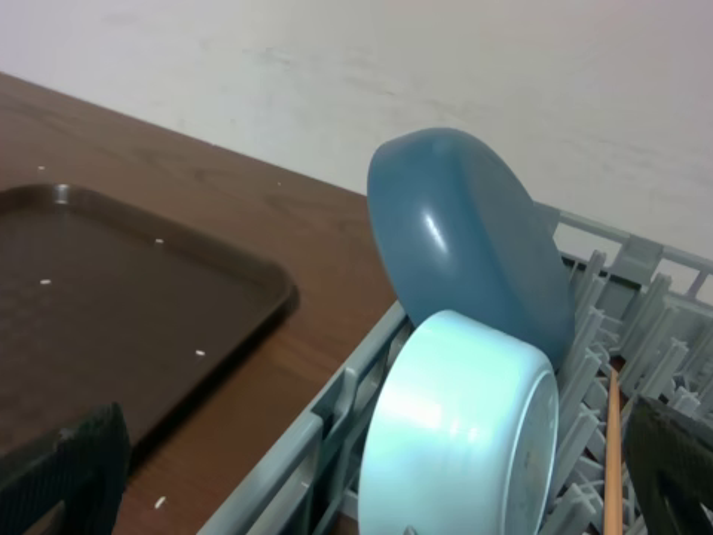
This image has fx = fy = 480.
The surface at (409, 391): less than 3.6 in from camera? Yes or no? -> no
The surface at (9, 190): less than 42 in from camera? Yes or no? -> yes
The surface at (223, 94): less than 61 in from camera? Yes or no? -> yes
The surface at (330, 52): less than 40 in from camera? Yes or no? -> yes
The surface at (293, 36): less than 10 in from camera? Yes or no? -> no
